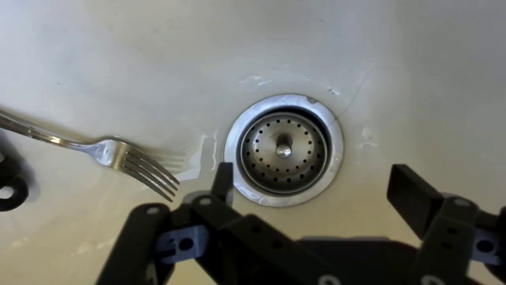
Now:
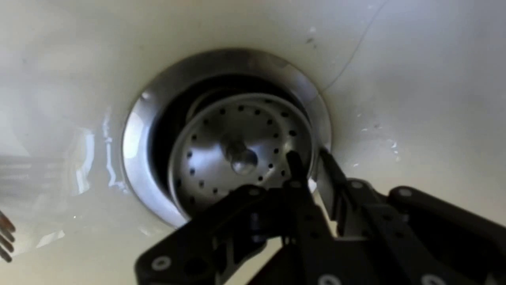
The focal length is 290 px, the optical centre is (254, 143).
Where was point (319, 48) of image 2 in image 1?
[335, 94]
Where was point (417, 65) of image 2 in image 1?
[393, 103]
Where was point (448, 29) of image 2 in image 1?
[409, 84]
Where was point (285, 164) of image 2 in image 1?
[314, 159]
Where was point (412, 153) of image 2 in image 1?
[395, 157]
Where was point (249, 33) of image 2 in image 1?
[297, 86]
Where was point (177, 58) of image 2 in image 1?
[260, 98]
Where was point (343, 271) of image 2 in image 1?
on the gripper
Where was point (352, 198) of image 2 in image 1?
on the gripper
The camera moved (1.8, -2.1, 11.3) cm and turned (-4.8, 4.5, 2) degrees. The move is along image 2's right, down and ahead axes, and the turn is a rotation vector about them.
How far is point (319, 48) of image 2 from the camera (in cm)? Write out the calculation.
Match in image 1: (335, 94)
Lens distortion: small
Without the rotation = (335, 94) rotated by (4.8, -4.5, -2) degrees = (310, 67)
Parallax in y = 67 - 48 = 19 px
Pixels from centre = 67 - 143 = -76 px
Depth = (focal length * move down - pixels from centre * move ahead) / parallax = (290 * (-2.1) - (-76) * 11.3) / 19 = (-609 - (-858.8)) / 19 = 249.8 / 19 = 13.1 cm
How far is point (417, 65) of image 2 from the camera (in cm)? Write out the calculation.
Match in image 1: (393, 103)
Lens distortion: small
Without the rotation = (393, 103) rotated by (4.8, -4.5, -2) degrees = (366, 75)
Parallax in x = 366 - 417 = -51 px
Pixels from centre = 366 - 254 = 112 px
Depth = (focal length * move right - pixels from centre * move ahead) / parallax = (290 * 1.8 - 112 * 11.3) / (-51) = (522 - 1265.6) / (-51) = -743.6 / (-51) = 14.6 cm
